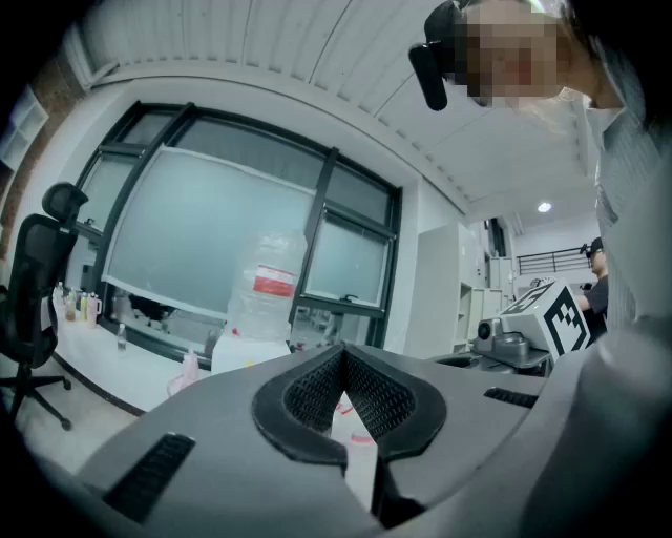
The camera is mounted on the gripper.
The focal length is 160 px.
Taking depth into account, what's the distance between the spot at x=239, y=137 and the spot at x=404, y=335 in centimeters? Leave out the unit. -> 236.3
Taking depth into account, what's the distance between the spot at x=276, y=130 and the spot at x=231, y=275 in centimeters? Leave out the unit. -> 142.9
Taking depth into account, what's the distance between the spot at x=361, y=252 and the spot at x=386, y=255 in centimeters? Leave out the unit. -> 28.6
